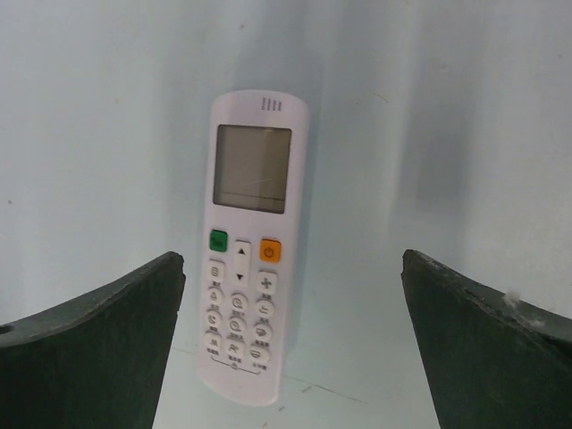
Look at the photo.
Of the pair the surface at x=305, y=141 and the surface at x=231, y=24, the one farther out is the surface at x=231, y=24.
Relative to the camera, the surface at x=523, y=309 sits at a depth of 0.088 m.
The estimated depth of the surface at x=515, y=188 from the camera is 0.149 m.
The depth at the surface at x=443, y=224 is 0.160 m.
